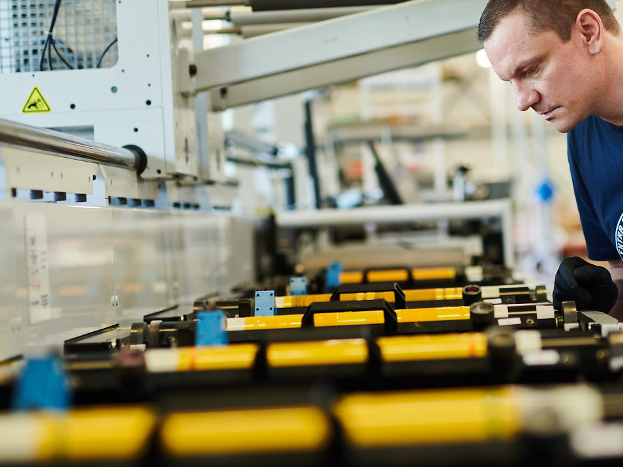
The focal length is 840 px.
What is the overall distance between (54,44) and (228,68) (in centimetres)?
35

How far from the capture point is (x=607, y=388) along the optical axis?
0.67m

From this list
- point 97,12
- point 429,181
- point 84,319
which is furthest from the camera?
point 429,181

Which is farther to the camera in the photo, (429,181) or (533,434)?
(429,181)

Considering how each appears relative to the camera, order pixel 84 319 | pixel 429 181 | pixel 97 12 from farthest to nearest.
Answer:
pixel 429 181 → pixel 97 12 → pixel 84 319

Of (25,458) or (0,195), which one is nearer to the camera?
(25,458)

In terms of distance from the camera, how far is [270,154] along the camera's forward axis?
10.6 ft

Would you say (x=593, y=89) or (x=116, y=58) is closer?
(x=593, y=89)

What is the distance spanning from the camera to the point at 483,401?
1.83ft

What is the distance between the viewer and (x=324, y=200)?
144 inches

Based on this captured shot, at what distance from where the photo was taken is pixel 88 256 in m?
1.30

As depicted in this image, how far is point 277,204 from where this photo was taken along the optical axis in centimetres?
433

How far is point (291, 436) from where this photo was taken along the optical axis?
1.73ft

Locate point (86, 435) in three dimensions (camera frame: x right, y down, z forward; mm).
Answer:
(-140, 127, 552)

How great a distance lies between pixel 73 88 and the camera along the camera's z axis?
1.63m

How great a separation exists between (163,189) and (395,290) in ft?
2.00

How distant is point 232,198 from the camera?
281cm

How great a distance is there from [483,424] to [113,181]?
40.7 inches

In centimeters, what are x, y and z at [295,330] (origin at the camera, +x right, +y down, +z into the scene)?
(-2, 11, 95)

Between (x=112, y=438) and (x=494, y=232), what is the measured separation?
2.52 meters

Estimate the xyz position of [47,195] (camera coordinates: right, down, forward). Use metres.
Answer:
(-0.36, -0.05, 1.18)

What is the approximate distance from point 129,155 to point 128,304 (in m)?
0.26

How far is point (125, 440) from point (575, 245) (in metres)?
6.32
